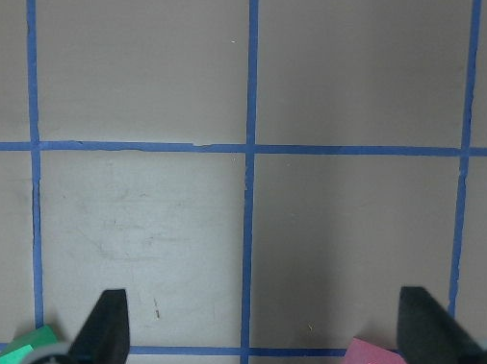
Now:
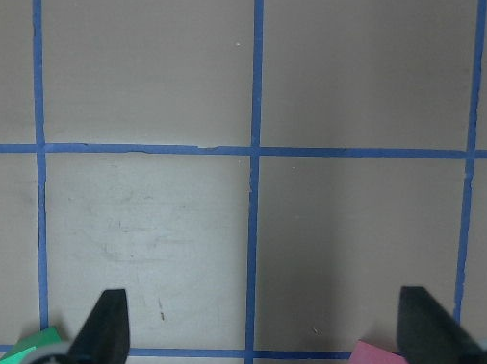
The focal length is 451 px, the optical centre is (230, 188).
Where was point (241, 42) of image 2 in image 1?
[236, 40]
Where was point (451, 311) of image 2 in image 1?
[447, 309]
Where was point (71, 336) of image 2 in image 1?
[67, 335]
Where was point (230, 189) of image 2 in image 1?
[225, 187]
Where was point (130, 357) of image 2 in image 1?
[129, 357]
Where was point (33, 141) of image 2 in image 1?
[27, 139]
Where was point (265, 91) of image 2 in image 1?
[260, 89]
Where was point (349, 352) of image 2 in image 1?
[344, 350]
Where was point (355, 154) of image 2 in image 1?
[350, 151]
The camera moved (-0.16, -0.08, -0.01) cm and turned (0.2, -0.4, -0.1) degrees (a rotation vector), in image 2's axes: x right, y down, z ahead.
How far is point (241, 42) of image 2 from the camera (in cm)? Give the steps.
Same point in image 1: (236, 40)
Lens distortion: small
Without the rotation = (236, 40) rotated by (-0.2, 0.4, 0.1) degrees = (239, 42)
Shift in x = 239 − 241 = -2 px, too small to triangulate
Depth by eye ≈ 48.8 cm
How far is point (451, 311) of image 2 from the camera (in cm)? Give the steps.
Same point in image 1: (447, 309)
Lens distortion: small
Without the rotation = (447, 309) rotated by (-0.2, 0.4, 0.1) degrees = (451, 311)
Shift in x = 451 − 451 = 0 px, too small to triangulate
Depth by eye ≈ 52.1 cm
